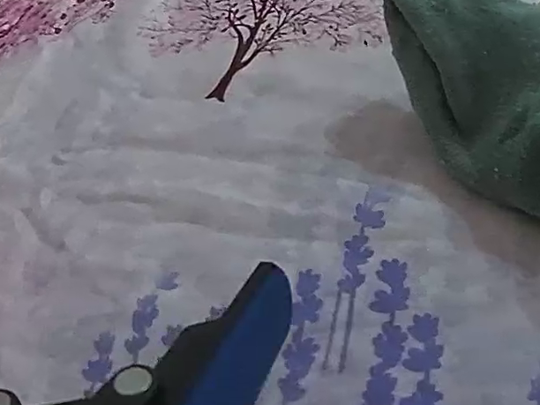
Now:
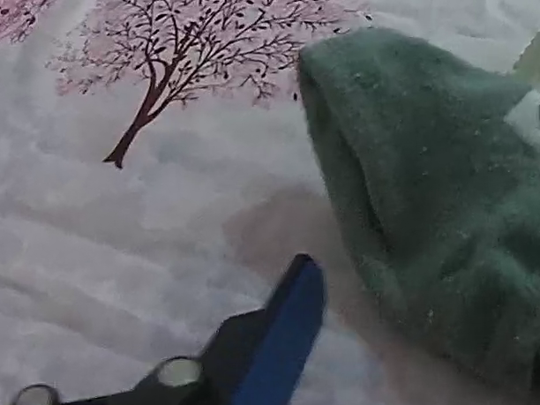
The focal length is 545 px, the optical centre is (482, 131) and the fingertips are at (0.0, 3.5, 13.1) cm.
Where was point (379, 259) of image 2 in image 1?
[453, 140]
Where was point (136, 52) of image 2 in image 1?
[220, 20]
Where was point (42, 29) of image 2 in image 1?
[125, 10]
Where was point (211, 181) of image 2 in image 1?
[305, 104]
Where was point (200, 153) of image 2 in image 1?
[292, 86]
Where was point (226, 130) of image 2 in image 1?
[312, 69]
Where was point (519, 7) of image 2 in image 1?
out of view
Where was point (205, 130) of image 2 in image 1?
[293, 70]
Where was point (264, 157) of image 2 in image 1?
[348, 84]
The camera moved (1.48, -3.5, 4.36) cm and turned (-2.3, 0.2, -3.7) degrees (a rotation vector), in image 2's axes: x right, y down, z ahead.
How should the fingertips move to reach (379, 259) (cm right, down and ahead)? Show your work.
Same point in image 1: (453, 140)
Lens distortion: small
Corrected for the turn = (453, 140) rotated by (2.3, -0.2, 3.7) degrees = (451, 116)
Parallax in y = 116 − 259 = -143 px
Pixels from centre = 116 − 131 = -15 px
Depth = (focal length × move down − pixels from centre × move ahead) ÷ parallax = (545 × (-3.5) − (-15) × 4.36) ÷ (-143) = (-1907.5 − (-65.4)) ÷ (-143) = -1842.1 ÷ (-143) = 12.9 cm
Right of the camera = (x − centre x) × depth ÷ focal length = (379 − 482) × 12.9 ÷ 545 = -2.4 cm
Down from the camera = (y − centre y) × depth ÷ focal length = (259 − 131) × 12.9 ÷ 545 = 3.0 cm
Offset = (right, down, depth) − fingertips = (-2.4, 3.0, 12.9) − (0.0, 3.5, 13.1) = (-2.4, -0.5, -0.2) cm
Between the fingers? maybe
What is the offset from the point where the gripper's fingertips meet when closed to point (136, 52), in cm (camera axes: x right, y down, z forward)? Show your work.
Same point in image 1: (220, 20)
Lens distortion: too large to triangulate
Depth ≈ 16.7 cm
Right of the camera ≈ -12.6 cm
Down from the camera ≈ -2.9 cm
Offset = (right, down, depth) − fingertips = (-12.6, -2.9, 16.7) − (0.0, 3.5, 13.1) = (-12.6, -6.4, 3.6) cm
Between the fingers? no
